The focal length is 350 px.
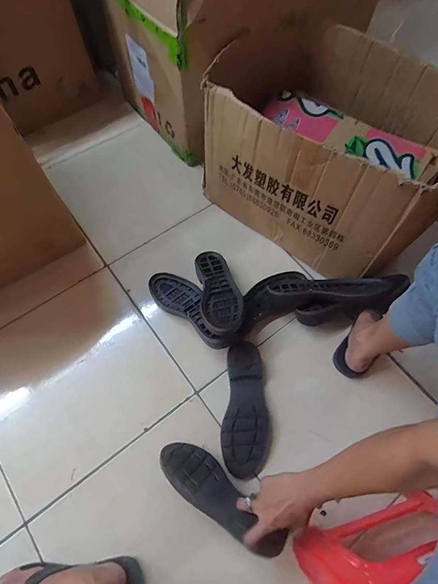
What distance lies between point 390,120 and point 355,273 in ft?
1.520

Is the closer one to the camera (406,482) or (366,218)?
(406,482)

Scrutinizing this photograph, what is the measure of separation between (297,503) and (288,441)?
217 mm

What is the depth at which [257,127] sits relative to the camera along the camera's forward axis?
687 millimetres

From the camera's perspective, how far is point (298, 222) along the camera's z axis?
807 mm

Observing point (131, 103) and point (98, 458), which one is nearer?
point (98, 458)

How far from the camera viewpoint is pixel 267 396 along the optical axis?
0.762 m

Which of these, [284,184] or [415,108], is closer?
[284,184]

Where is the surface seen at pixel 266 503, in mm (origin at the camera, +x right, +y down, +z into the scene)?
(73, 326, 535)

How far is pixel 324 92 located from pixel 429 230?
0.529 metres

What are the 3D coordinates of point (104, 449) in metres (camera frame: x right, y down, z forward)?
(-0.237, 0.324, 0.716)

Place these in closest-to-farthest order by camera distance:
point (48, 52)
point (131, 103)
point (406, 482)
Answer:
point (406, 482)
point (48, 52)
point (131, 103)

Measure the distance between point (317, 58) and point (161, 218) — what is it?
655 mm

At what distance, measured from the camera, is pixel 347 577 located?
49.2 centimetres

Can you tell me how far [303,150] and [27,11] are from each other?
867 mm

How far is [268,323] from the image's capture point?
0.815 metres

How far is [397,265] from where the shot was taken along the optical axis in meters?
0.784

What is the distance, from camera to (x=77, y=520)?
661 millimetres

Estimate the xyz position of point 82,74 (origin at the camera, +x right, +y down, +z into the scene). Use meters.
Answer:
(-0.426, -0.679, 1.085)

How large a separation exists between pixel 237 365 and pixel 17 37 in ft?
3.471

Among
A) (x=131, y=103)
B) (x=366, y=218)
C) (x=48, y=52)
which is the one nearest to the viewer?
(x=366, y=218)

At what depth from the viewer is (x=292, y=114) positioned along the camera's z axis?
925 millimetres

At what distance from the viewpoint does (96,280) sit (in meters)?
0.925
